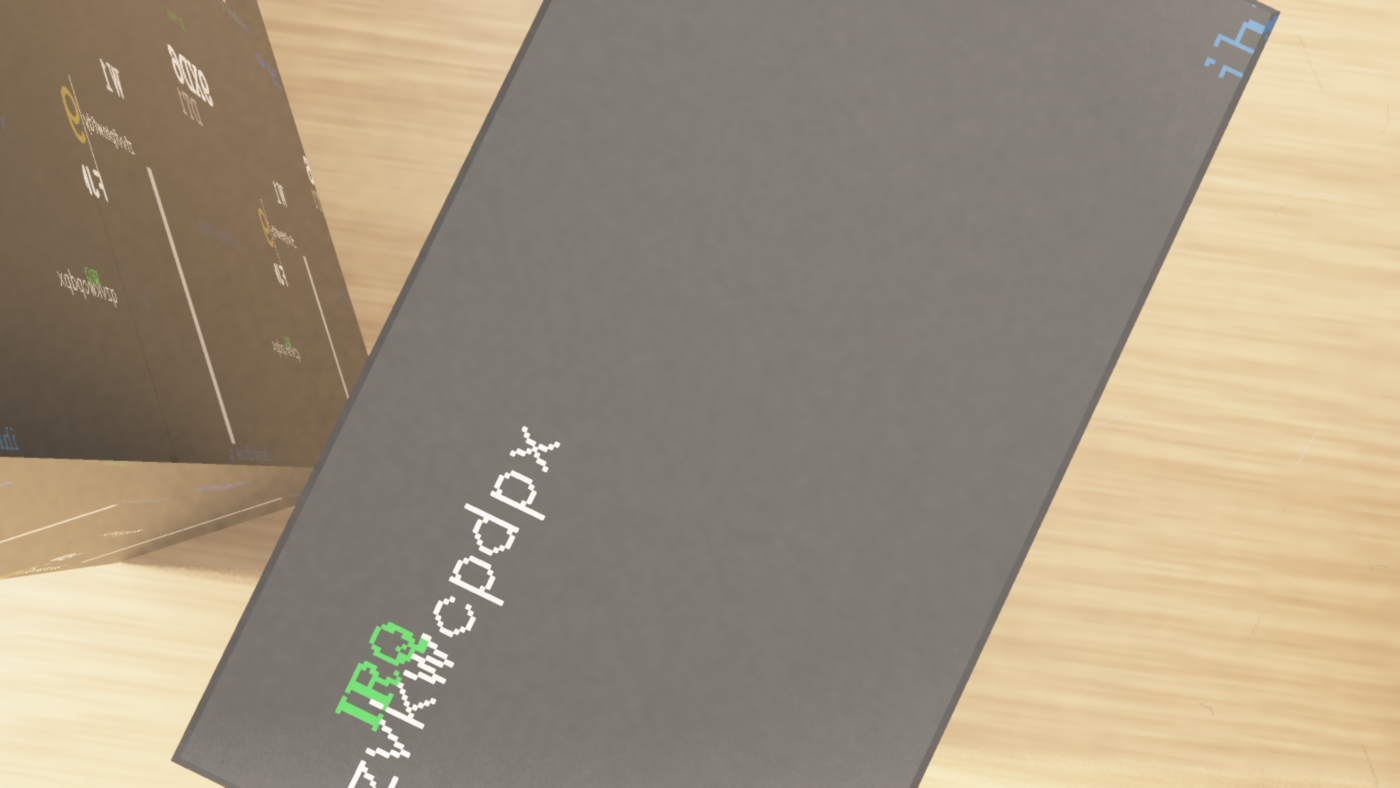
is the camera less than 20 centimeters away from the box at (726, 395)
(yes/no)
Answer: Yes.
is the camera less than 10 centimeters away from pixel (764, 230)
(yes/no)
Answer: No.
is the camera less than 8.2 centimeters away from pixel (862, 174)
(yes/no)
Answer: No.
